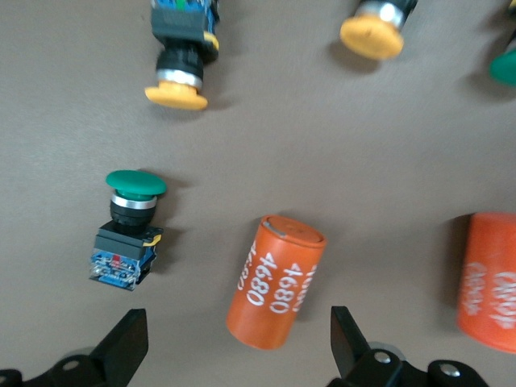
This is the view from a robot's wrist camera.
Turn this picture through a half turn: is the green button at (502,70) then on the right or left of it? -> left
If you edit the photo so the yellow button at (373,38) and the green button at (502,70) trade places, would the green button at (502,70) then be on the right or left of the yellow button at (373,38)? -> left
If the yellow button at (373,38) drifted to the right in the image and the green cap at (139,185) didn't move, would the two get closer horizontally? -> no
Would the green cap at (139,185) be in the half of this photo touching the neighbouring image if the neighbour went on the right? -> no
